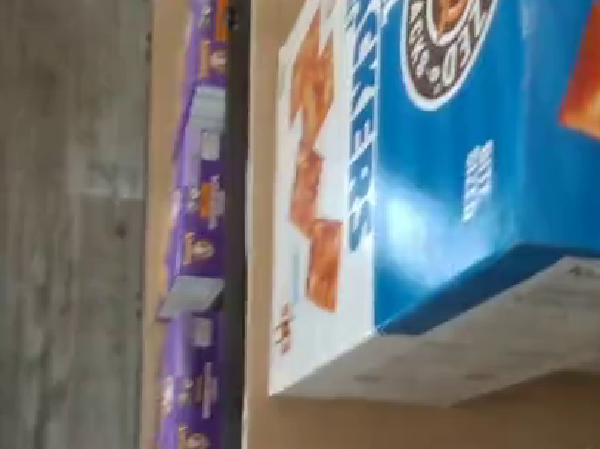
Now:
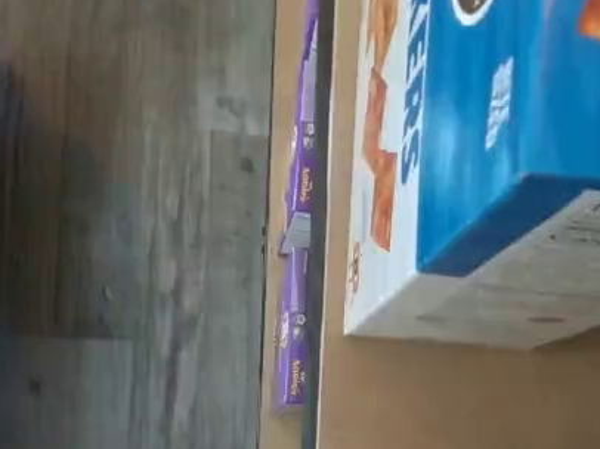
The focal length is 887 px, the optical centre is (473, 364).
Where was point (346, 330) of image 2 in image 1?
[272, 390]
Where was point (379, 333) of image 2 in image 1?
[308, 393]
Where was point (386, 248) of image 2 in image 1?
[330, 310]
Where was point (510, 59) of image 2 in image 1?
[489, 142]
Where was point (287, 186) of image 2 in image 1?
[167, 250]
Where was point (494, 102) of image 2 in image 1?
[470, 179]
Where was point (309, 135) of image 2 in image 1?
[193, 199]
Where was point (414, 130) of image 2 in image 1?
[364, 201]
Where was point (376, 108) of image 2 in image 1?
[307, 178]
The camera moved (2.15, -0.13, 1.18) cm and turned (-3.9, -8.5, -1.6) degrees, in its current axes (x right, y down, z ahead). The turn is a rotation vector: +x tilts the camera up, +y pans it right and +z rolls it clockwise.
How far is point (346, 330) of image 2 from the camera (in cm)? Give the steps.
Match in image 1: (272, 390)
Lens distortion: small
Corrected for the turn = (272, 390) rotated by (3.9, 8.5, 1.6) degrees = (407, 326)
Disparity in x = 407 − 346 = 61 px
Pixels from centre = 407 − 473 = -66 px
Depth = (focal length × move right − pixels from centre × move ahead) / disparity = (887 × 2.15 − (-66) × 1.18) / 61 = (1907.05 − (-77.88)) / 61 = 1984.93 / 61 = 32.5 cm
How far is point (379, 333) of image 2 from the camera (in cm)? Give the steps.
Match in image 1: (308, 393)
Lens distortion: small
Corrected for the turn = (308, 393) rotated by (3.9, 8.5, 1.6) degrees = (442, 330)
Disparity in x = 442 − 379 = 63 px
Pixels from centre = 442 − 473 = -31 px
Depth = (focal length × move right − pixels from centre × move ahead) / disparity = (887 × 2.15 − (-31) × 1.18) / 63 = (1907.05 − (-36.58)) / 63 = 1943.63 / 63 = 30.9 cm
